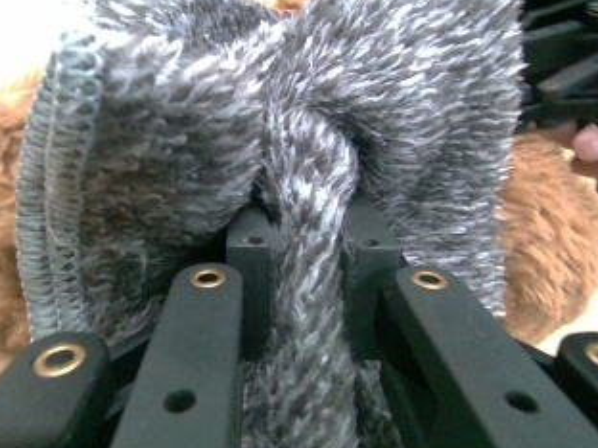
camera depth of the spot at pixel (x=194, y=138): 8 centimeters.
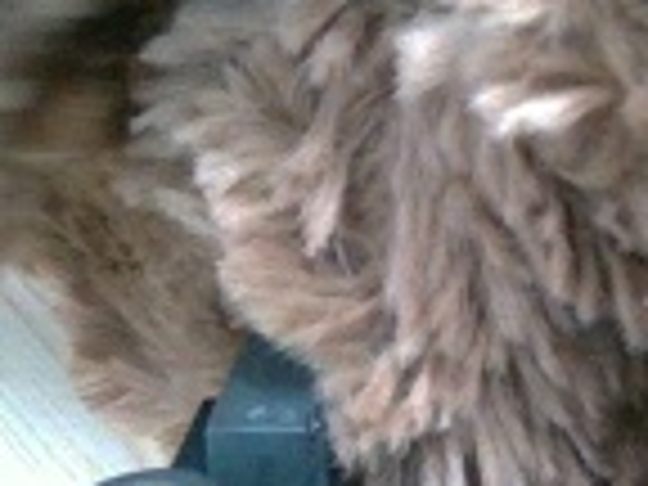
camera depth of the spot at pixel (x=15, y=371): 21 centimeters.
